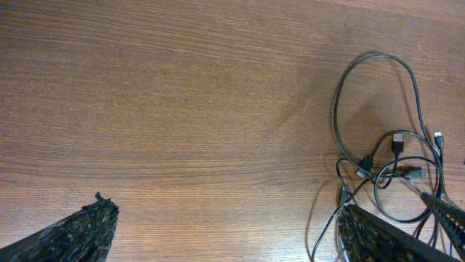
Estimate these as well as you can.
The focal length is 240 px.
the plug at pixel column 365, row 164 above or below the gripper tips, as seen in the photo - above
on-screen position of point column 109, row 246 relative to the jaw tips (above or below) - below
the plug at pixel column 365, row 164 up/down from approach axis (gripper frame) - down 5 inches
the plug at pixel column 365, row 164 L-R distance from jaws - right 8 inches
